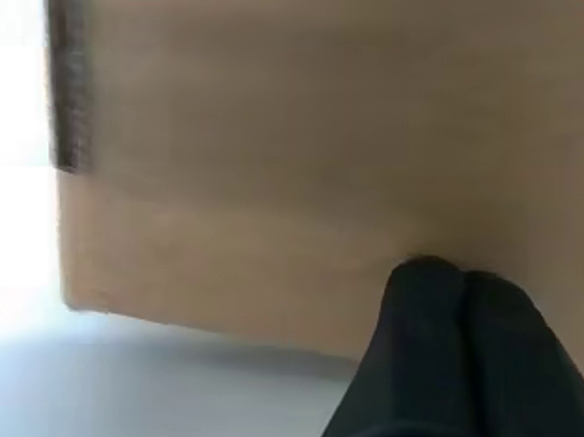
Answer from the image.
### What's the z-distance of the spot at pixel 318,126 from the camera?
Roughly 83 mm

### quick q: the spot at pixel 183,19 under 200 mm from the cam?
Yes

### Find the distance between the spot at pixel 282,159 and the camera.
Roughly 86 mm

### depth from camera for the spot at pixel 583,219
Roughly 83 mm

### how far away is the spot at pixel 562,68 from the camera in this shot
Roughly 73 mm

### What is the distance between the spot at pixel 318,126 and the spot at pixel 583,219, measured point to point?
Roughly 33 mm

